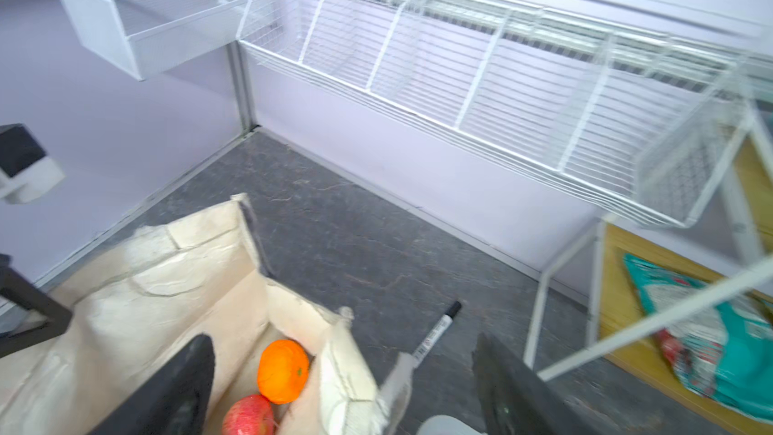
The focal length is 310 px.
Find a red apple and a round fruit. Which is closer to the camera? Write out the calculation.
Red apple: at (249, 421), depth: about 35.1 cm
Round fruit: at (282, 372), depth: about 39.3 cm
Comparison: 35.1 < 39.3
Closer to the camera: red apple
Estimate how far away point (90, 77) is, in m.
0.508
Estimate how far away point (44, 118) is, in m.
0.476
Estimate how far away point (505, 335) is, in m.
0.494
